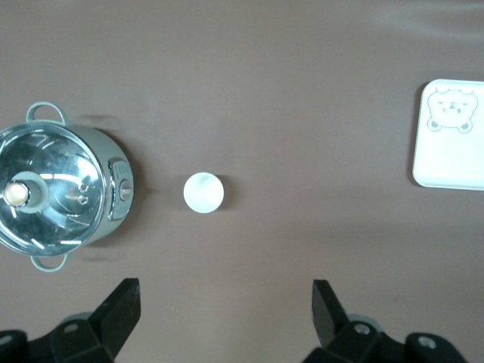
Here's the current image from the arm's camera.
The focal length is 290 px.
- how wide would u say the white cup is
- around 7.5 cm
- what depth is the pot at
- around 59.2 cm
